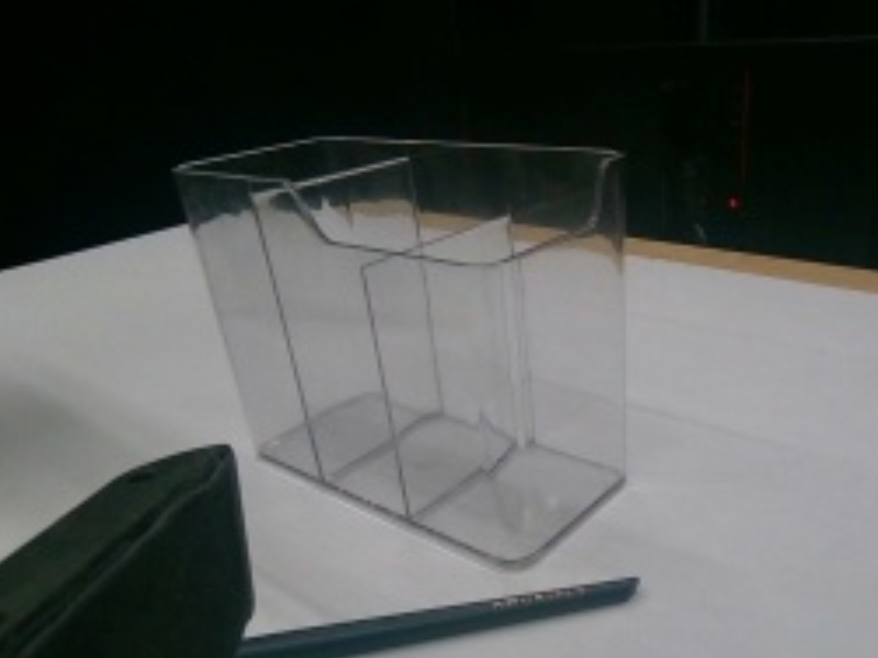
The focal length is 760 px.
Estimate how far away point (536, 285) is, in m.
0.180
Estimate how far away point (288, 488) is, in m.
0.258
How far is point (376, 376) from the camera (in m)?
0.208
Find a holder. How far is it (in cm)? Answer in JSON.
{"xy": [411, 351], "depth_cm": 19.4}
